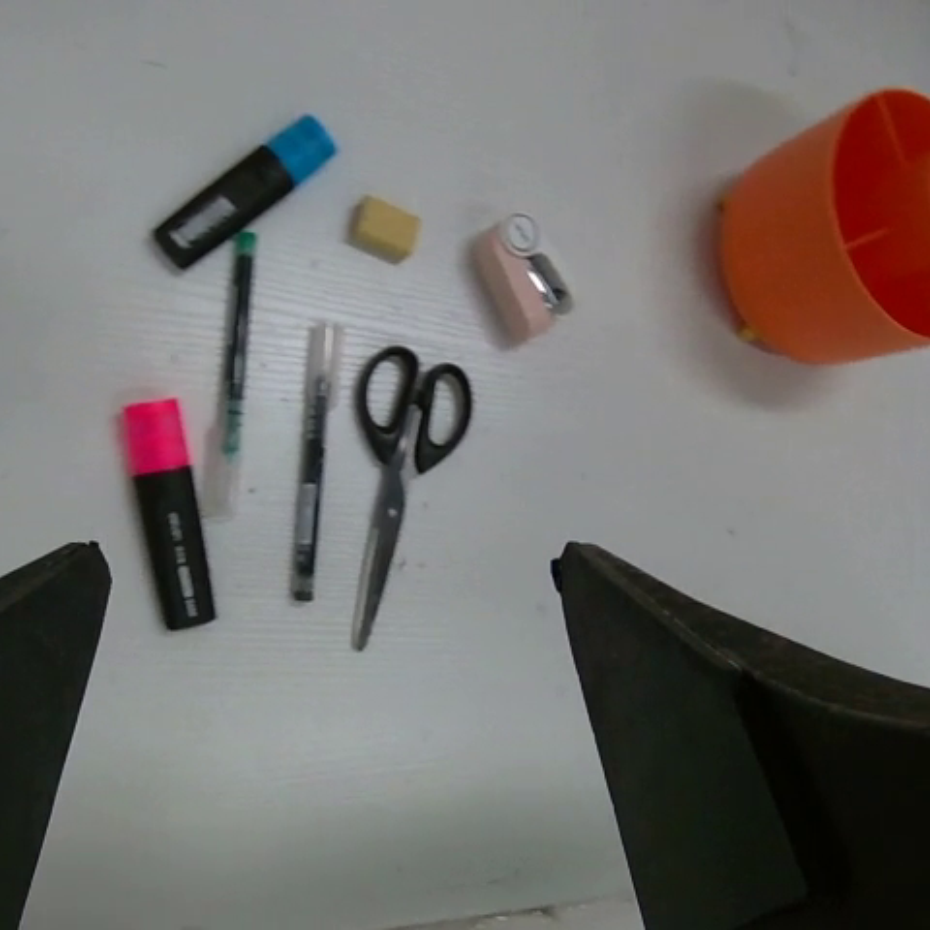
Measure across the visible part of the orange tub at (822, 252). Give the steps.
Physical size ≈ 14.2 cm
Opposite edges: (844, 109), (844, 361)
Size in the image = 361 - 109 = 252 px
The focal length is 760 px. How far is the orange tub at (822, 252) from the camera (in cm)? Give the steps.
Distance from the camera = focal length * physical size / size in the image = 760 * 14.2 / 252 = 42.8 cm
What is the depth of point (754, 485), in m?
0.490
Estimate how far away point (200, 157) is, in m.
0.375
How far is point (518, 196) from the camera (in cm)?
44.2
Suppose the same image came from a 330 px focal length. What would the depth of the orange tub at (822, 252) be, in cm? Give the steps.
Distance from the camera = focal length * physical size / size in the image = 330 * 14.2 / 252 = 18.6 cm
